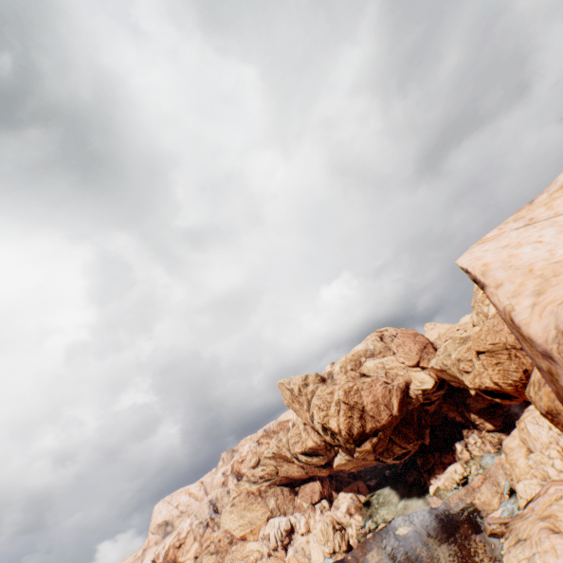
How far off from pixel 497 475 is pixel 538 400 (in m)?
70.7

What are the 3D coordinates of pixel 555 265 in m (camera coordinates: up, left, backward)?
(0.42, -7.53, -8.19)

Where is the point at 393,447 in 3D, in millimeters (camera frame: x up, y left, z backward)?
(-43241, -29573, -78162)

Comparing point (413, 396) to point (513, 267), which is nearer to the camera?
point (513, 267)

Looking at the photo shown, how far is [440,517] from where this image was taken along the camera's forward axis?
64.7 m

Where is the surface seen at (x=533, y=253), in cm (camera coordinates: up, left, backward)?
(86, -789, -936)

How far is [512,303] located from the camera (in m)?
8.46

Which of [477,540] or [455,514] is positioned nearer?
[477,540]

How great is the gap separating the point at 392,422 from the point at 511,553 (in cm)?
6041

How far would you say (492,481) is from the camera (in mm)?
65832

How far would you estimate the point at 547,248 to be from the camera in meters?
9.22

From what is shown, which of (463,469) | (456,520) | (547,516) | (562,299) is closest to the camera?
(562,299)

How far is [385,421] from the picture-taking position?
7169cm

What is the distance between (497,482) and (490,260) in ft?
260

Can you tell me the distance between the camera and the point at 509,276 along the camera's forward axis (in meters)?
9.04

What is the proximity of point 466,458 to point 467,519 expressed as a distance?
2493cm

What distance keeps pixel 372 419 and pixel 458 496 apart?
25086mm

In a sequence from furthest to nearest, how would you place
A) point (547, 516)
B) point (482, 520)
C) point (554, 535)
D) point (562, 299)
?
point (482, 520), point (547, 516), point (554, 535), point (562, 299)

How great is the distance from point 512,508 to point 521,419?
14.9 metres

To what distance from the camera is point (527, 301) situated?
811 cm

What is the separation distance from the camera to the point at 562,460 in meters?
44.1

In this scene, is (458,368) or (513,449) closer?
(513,449)

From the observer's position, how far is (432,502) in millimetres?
72160
